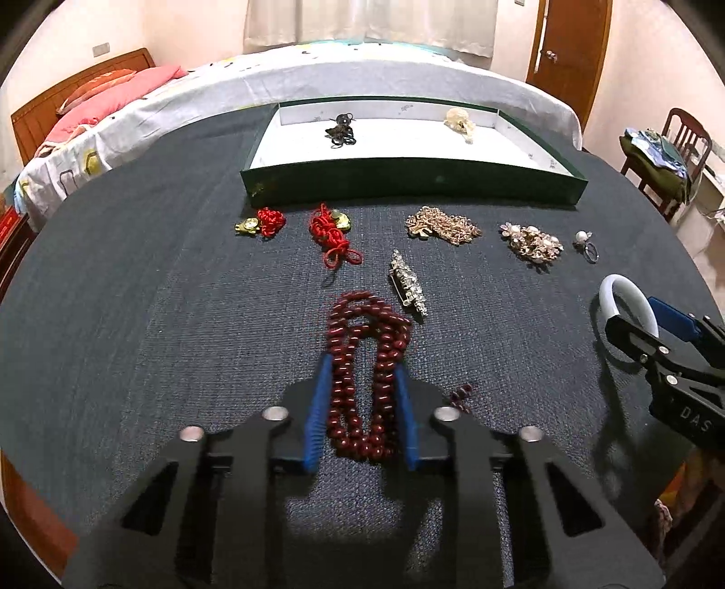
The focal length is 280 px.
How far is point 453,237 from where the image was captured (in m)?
0.18

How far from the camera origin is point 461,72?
44.5cm

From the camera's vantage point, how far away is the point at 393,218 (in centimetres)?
19.8

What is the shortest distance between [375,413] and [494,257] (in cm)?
13.2

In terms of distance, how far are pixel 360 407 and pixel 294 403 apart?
0.04 m

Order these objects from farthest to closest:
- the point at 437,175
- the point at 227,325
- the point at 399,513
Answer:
the point at 437,175, the point at 227,325, the point at 399,513

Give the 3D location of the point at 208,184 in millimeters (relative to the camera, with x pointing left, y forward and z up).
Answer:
(155, 235, 109)

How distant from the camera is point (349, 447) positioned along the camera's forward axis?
4.11 inches

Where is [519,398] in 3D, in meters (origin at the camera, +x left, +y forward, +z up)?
(-0.079, 0.118, -0.054)

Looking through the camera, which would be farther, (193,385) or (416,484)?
(193,385)

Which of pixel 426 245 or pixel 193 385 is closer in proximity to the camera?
pixel 193 385

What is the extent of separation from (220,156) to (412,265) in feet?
0.89

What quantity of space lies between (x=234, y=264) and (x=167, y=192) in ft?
0.54

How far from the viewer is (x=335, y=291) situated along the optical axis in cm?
15.7

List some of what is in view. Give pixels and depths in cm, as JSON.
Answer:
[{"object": "gold filigree brooch", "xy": [442, 224], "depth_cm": 18.9}, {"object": "silver rhinestone bar brooch", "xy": [408, 286], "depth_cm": 14.9}]

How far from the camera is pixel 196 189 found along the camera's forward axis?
230 millimetres

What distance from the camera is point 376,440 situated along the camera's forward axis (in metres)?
0.10

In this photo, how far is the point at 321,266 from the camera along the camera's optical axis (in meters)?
0.17
